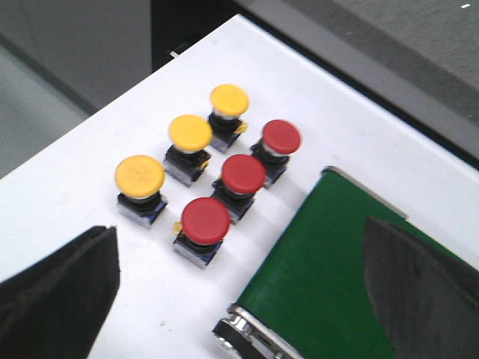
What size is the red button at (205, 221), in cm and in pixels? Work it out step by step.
True size ≈ 3.6 cm
Edge pixels: (181, 221), (229, 221)
Size in the image = 229 - 181 = 48 px
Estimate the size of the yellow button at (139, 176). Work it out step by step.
True size ≈ 3.7 cm
Edge pixels: (115, 176), (164, 176)
Size in the image = 164 - 115 = 49 px
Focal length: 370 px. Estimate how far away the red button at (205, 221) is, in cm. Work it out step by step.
Depth = focal length × true size / size in the image = 370 × 3.6 / 48 = 27.8 cm
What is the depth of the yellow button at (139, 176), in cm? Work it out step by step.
Depth = focal length × true size / size in the image = 370 × 3.7 / 49 = 27.9 cm
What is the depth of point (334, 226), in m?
0.307
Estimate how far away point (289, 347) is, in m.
0.253
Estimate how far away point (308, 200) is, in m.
0.319
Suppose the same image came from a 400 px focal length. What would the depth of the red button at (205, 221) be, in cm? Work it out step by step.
Depth = focal length × true size / size in the image = 400 × 3.6 / 48 = 30.0 cm
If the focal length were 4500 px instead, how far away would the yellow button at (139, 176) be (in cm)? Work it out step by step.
Depth = focal length × true size / size in the image = 4500 × 3.7 / 49 = 339.8 cm
